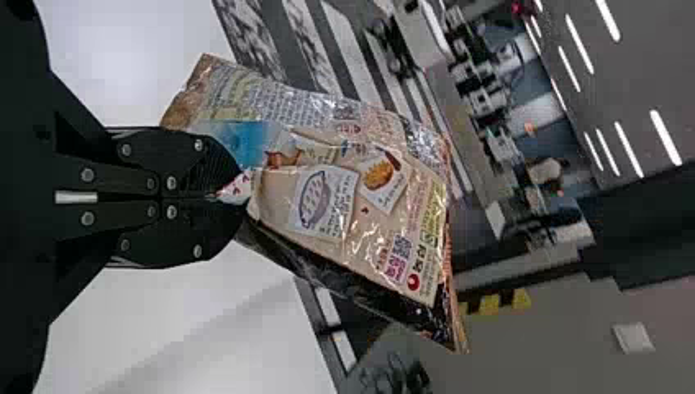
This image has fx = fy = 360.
Estimate depth: the spot at 523,87. Measure in m. Roughly is fine.
Estimated at 13.6 meters.
Which is nearest the camera out of the spot at 574,120 and the spot at 579,302?
That's the spot at 579,302.
What's the range from the camera to the spot at 484,361? Measure in m. Roughly is fine.
It's roughly 2.1 meters from the lens.
Out of the spot at 508,207 and the spot at 469,156, which is closer in?
Closer: the spot at 469,156
